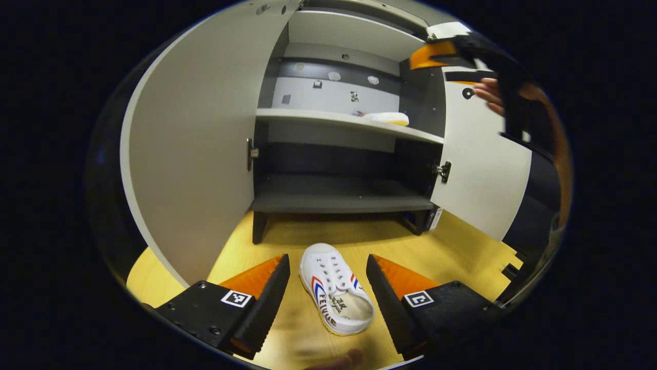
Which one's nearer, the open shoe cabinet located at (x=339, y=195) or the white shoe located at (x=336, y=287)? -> white shoe
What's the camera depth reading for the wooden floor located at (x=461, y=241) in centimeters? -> 38.9
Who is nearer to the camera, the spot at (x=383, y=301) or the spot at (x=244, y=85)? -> spot at (x=383, y=301)
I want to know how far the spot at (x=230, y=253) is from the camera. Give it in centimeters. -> 28.6
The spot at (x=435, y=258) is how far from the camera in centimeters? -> 32.3
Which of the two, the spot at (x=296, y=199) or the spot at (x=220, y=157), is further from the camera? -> spot at (x=296, y=199)
